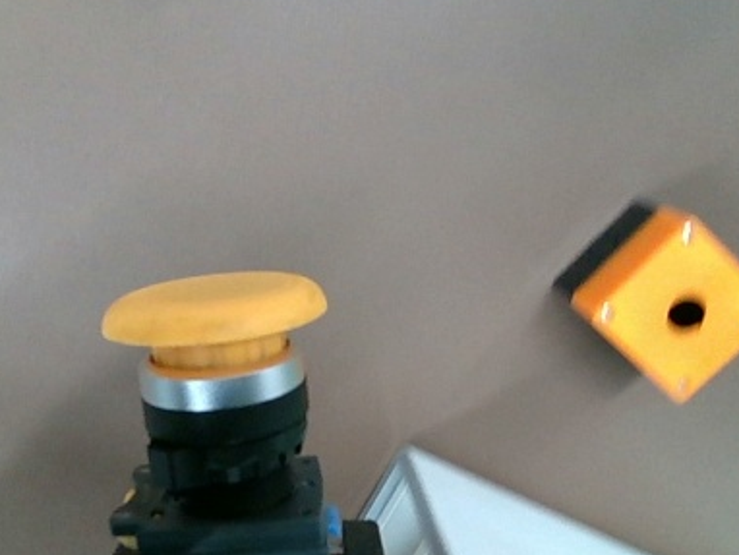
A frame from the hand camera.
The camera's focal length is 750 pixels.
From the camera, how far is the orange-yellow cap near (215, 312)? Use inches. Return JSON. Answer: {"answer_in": 4.8}
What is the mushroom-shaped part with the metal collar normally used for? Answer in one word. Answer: Pressing
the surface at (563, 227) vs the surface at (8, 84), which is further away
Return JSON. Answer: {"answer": "surface at (563, 227)"}
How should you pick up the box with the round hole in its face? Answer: Grip it gently across two opposite sides, keeping your fingers clear of the hole.
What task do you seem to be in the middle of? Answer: It looks like handling or assembling the parts of a push-button control station.
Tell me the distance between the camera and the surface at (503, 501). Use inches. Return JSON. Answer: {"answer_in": 19.2}
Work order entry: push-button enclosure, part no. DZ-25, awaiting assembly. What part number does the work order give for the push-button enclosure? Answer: DZ-25
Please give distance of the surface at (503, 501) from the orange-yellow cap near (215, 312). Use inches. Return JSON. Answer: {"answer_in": 16.0}
